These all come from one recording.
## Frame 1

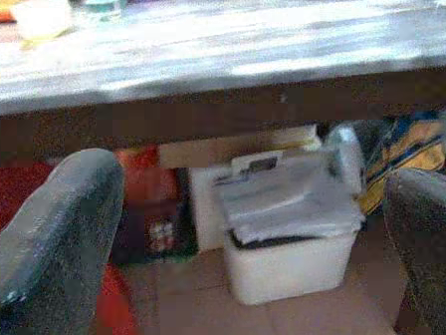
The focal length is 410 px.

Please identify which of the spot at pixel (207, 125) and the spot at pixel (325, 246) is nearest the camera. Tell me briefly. The spot at pixel (207, 125), it seems.
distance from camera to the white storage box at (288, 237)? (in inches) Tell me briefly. I'd say 36.0 in.
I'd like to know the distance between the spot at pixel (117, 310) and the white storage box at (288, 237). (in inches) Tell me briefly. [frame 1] Looks like 15.3 in.
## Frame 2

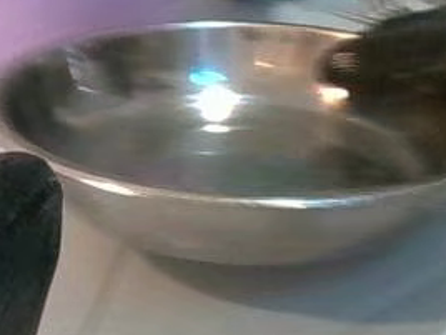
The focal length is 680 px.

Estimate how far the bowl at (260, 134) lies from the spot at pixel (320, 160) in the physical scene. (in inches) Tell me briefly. Approximately 1.1 in.
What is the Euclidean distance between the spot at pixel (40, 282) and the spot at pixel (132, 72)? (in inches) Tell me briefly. Looks like 7.3 in.
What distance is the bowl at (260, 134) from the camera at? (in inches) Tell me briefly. 10.2 in from the camera.
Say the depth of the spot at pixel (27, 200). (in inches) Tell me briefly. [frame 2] About 3.4 in from the camera.
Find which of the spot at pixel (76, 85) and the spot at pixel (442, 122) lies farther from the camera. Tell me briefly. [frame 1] The spot at pixel (442, 122), I'd say.
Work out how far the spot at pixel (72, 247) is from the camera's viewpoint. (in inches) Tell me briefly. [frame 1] That's 2.8 in.
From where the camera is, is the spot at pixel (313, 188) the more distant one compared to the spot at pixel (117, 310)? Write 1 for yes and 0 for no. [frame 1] 1
